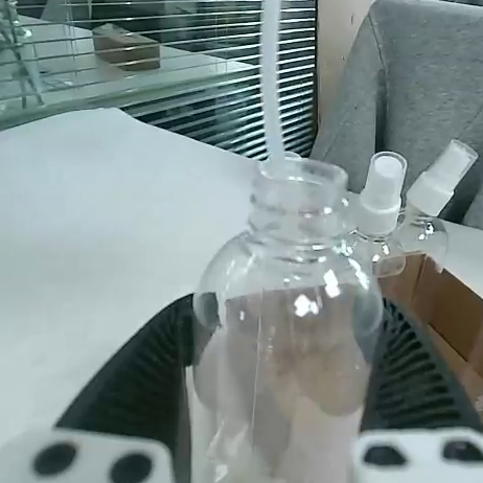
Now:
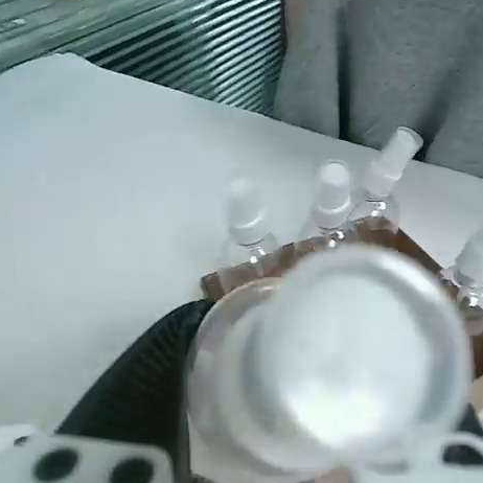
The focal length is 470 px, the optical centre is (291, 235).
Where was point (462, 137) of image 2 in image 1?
out of view
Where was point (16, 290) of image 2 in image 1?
[17, 304]
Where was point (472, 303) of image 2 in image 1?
out of view
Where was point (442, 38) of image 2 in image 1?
out of view
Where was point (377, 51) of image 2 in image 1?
[417, 107]
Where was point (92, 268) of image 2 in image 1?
[102, 290]
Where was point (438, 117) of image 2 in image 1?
[479, 175]
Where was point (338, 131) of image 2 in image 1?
hidden
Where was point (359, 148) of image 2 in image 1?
hidden
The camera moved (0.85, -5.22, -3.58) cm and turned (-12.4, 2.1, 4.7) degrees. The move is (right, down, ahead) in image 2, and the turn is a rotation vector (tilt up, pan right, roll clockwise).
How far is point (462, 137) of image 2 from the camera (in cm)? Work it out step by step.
In image 1: out of view, so can't triangulate
Estimated depth ~ 48.3 cm
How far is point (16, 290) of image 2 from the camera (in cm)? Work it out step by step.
In image 1: (17, 304)
Lens distortion: small
With the camera's turn undone = (17, 304) rotated by (12.4, -2.1, -4.7) degrees = (0, 225)
Disparity in y = 225 - 290 = -65 px
Pixels from centre = 225 - 235 = -10 px
Depth = (focal length * move down - pixels from centre * move ahead) / disparity = (470 * (-5.22) - (-10) * (-3.58)) / (-65) = (-2453.4 - 35.8) / (-65) = -2489.2 / (-65) = 38.3 cm
